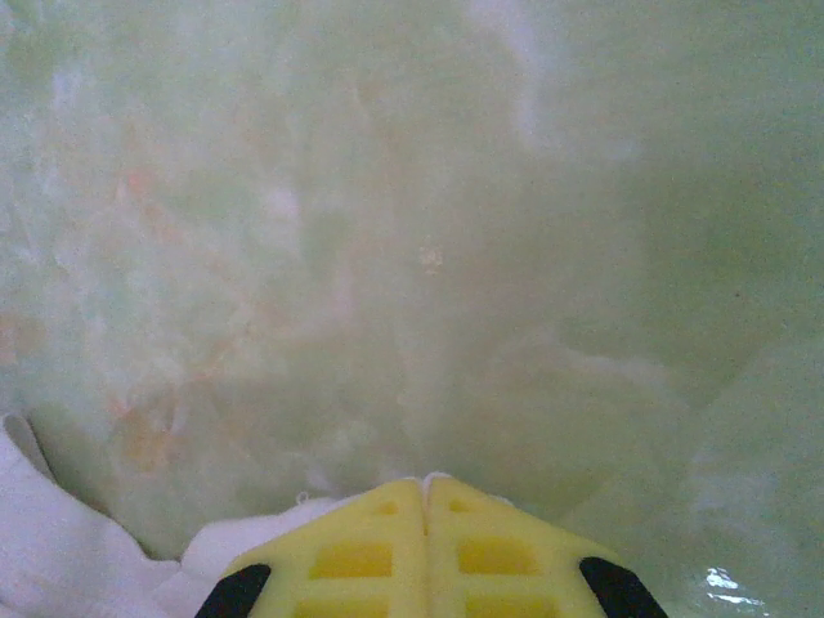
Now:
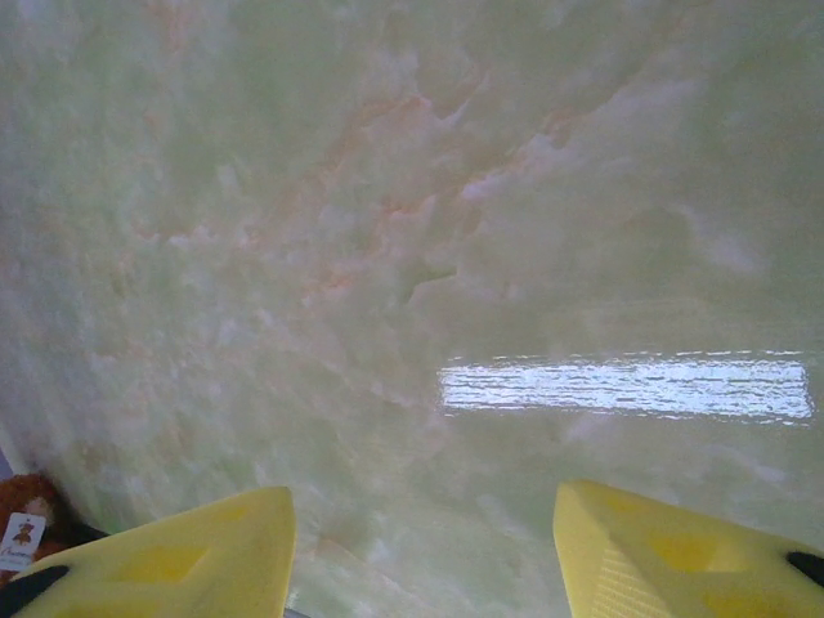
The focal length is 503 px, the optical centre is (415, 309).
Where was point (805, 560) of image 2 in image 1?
on the gripper
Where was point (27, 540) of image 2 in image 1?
out of view
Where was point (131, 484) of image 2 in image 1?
out of view
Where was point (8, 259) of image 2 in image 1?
out of view
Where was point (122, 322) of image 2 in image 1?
out of view
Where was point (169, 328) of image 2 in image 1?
out of view
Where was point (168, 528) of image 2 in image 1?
on the gripper
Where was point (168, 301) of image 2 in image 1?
out of view
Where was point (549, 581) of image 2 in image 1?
out of view
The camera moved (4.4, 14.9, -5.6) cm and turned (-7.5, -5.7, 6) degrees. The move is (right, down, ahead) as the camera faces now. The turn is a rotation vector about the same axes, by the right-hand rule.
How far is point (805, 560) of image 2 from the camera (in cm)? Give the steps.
In image 1: it moves with the camera, so can't triangulate
Depth ≈ 6.2 cm
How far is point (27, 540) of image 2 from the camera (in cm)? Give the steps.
In image 1: out of view, so can't triangulate
Depth ≈ 50.3 cm
